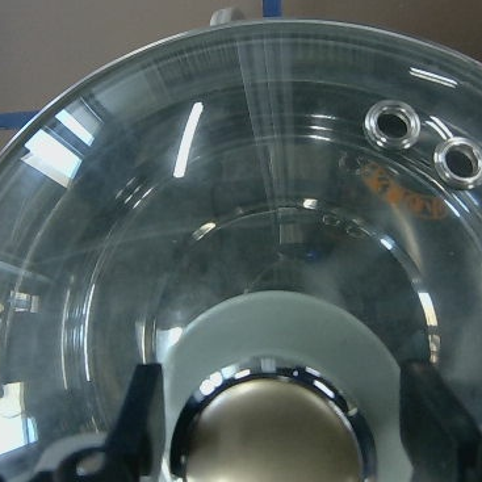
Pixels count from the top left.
TCP line-up move for the lid (cm):
right by 4.3; up by 4.7
TCP advance needed to reach the lid (cm):
11.0
